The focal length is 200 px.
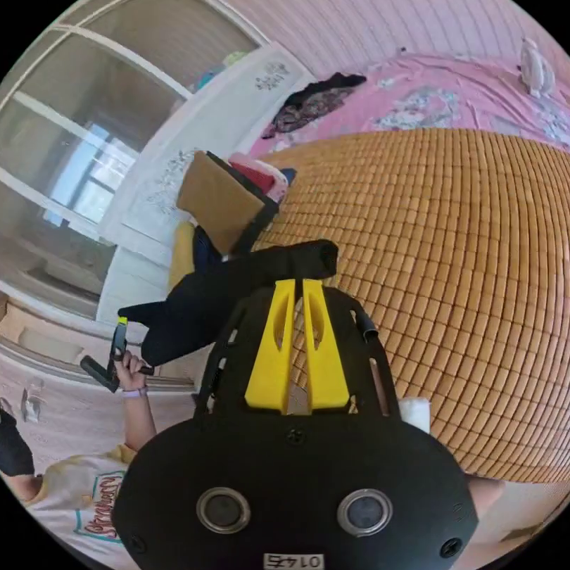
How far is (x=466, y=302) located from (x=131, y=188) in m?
1.36

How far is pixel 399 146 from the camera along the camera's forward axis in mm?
397

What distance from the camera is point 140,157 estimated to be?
2.544 ft

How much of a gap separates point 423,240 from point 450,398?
0.860ft

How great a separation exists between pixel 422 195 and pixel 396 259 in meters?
0.16

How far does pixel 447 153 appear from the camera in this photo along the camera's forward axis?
299mm

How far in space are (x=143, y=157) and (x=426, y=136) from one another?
127.3cm

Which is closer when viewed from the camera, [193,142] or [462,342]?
[462,342]

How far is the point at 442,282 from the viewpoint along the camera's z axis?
25.0cm

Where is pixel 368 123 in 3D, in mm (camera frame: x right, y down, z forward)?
(282, -562, 509)

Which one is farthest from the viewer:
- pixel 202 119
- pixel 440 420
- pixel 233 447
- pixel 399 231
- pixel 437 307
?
pixel 202 119

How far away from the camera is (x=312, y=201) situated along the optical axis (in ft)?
1.67

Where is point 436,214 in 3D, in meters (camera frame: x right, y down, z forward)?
(0.283, -0.131, 0.289)

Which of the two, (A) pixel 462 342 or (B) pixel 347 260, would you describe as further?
(B) pixel 347 260

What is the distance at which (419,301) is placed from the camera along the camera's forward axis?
0.869ft

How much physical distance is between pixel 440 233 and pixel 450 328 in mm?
169

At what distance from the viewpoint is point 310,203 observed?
50.8 centimetres

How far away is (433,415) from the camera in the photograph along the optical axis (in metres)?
0.19

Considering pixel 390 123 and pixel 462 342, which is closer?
pixel 462 342

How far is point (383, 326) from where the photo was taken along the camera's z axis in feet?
0.94

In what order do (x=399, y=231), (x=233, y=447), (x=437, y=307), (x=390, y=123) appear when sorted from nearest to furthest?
(x=233, y=447) < (x=437, y=307) < (x=399, y=231) < (x=390, y=123)

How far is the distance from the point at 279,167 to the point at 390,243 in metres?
0.59

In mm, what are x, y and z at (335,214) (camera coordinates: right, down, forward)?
(118, -168, 440)
